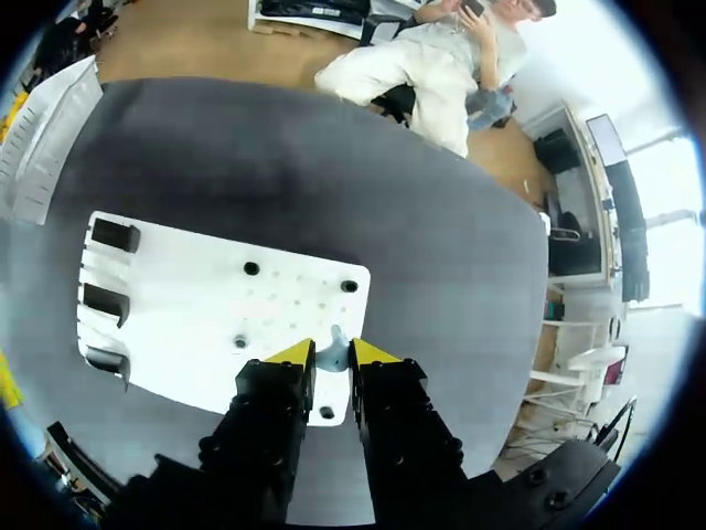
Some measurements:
1. Please report the distance between the lens and pixel [190, 431]. In inches, please. Tell me briefly.
Roughly 5.8 inches from the viewpoint.
2. I want to know how far pixel [510, 129] is from the camera. In inches, please. Tell me briefly.
Approximately 61.4 inches.
3. At what distance from the camera does pixel [325, 118] appear in inches? Tell me briefly.
About 8.6 inches.
4. Depth ordering question: pixel [190, 314] in front of pixel [412, 279] relative to the camera? (Y/N)
Y
5. Which one is closer up, pixel [528, 156] or pixel [470, 379]? Tell me briefly.
Pixel [470, 379], I think.
6. Pixel [190, 314] and pixel [325, 118]: distance in inches? Tell me briefly.
Straight line: 9.1 inches.
